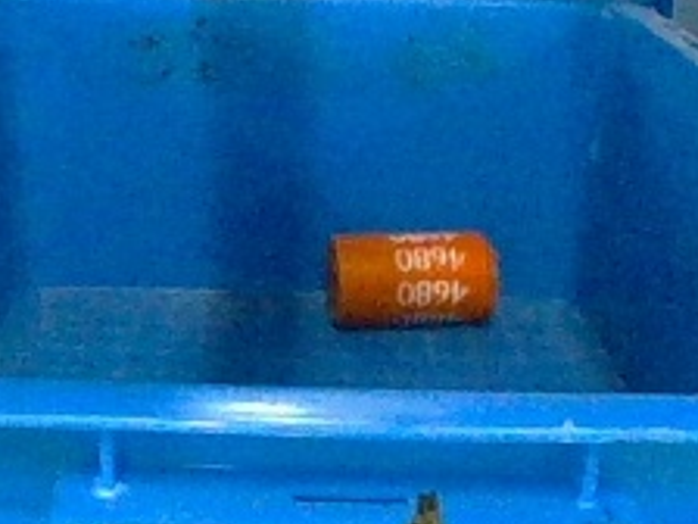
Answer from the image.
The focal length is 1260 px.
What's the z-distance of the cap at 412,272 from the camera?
Around 60.0 centimeters

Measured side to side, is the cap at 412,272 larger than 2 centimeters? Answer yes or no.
Yes

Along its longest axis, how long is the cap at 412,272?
Around 8.2 centimeters

